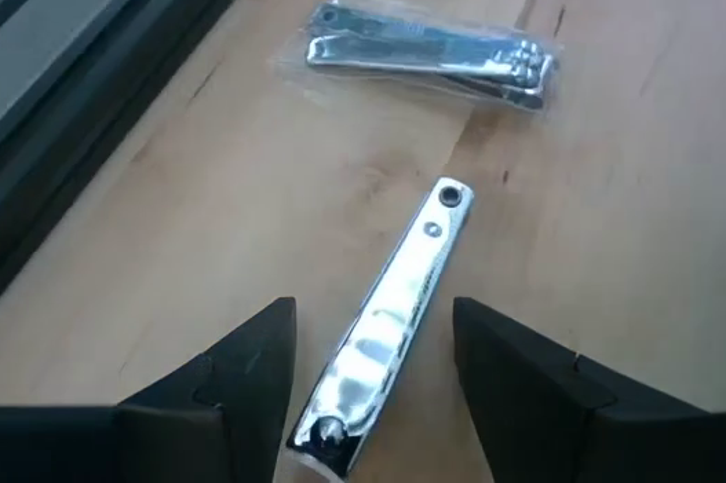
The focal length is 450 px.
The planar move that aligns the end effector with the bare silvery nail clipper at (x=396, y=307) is 0.3 centimetres right and 0.3 centimetres up.
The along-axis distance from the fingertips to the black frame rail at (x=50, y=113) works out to 3.0 centimetres.
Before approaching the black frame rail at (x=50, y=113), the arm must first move 9.1 centimetres left and 4.6 centimetres up.
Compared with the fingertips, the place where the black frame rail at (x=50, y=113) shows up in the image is higher.
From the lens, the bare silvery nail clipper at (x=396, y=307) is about 10.9 centimetres away.
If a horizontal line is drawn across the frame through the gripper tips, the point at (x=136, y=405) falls below it.
